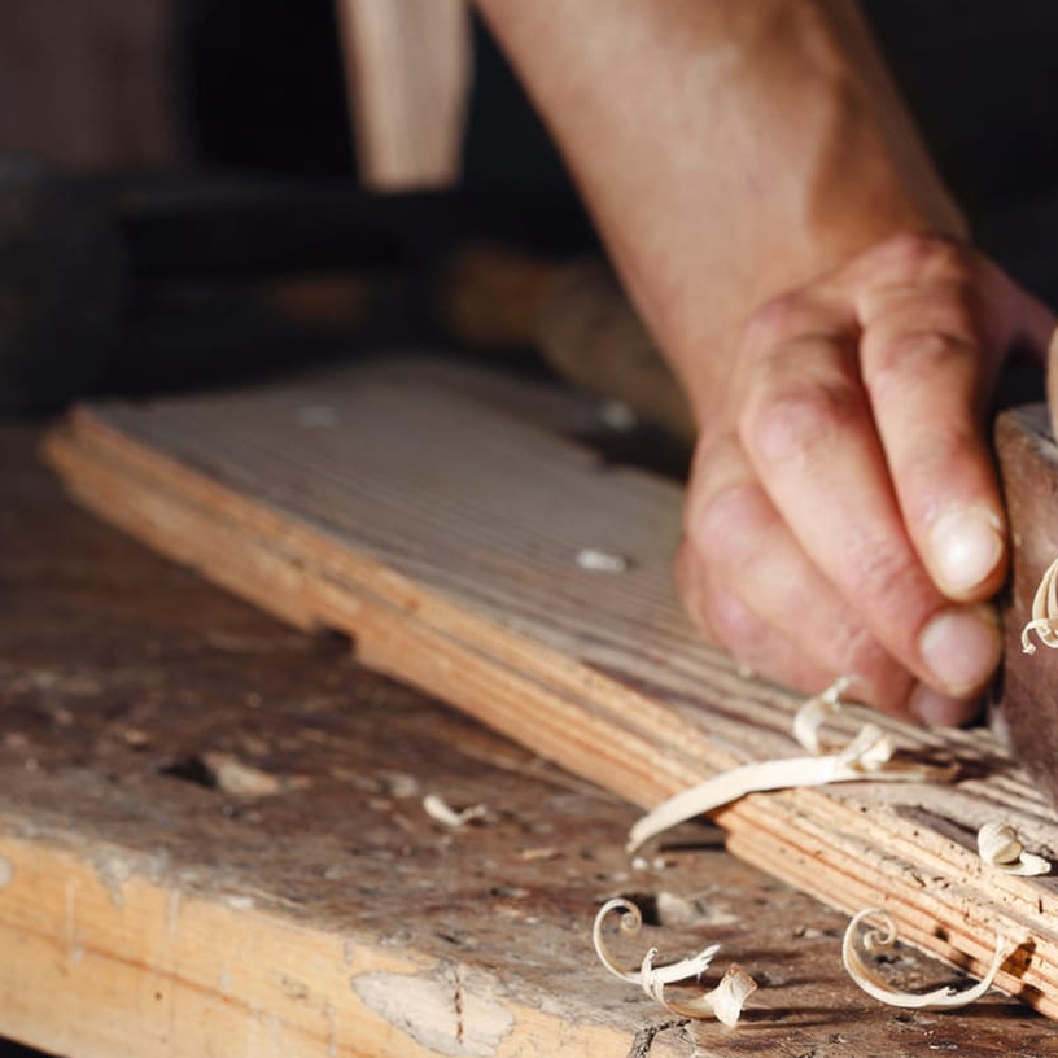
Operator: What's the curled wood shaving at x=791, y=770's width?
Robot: 0.013 metres
